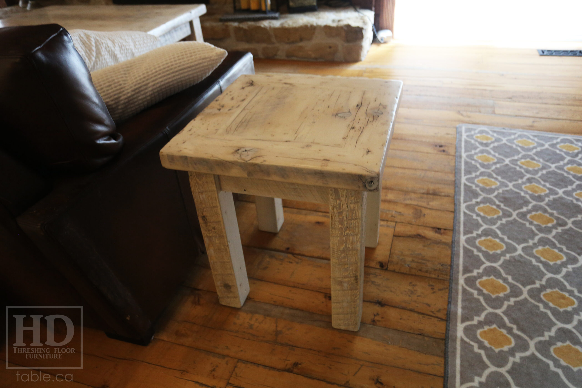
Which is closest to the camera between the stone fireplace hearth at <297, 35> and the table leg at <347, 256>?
That would be the table leg.

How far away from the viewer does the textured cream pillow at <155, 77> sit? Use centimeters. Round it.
That's 152 centimeters.

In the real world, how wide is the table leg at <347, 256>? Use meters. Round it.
Around 0.09 meters across.

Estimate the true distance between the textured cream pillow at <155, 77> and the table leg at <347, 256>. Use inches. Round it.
Just about 30 inches.

